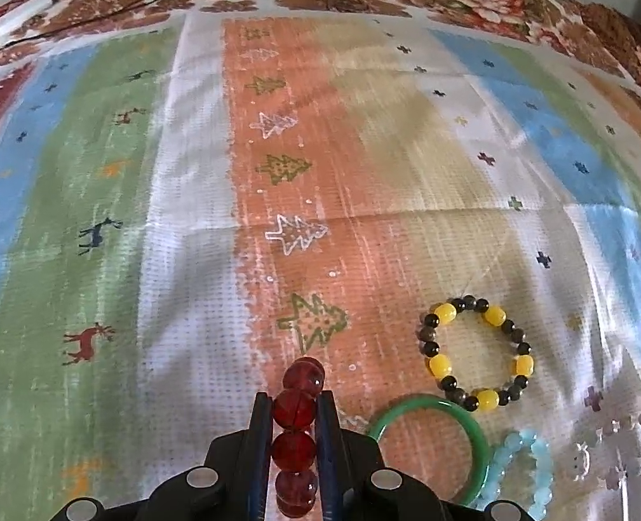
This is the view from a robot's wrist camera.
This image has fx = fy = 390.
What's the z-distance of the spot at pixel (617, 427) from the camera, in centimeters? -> 20.0 cm
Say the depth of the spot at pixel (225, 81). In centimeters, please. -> 37.9 cm
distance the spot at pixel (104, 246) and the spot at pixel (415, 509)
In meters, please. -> 0.254 m
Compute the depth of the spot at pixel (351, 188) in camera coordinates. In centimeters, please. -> 29.8 cm
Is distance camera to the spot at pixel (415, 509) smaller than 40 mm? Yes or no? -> No
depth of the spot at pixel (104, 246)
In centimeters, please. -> 24.3 cm
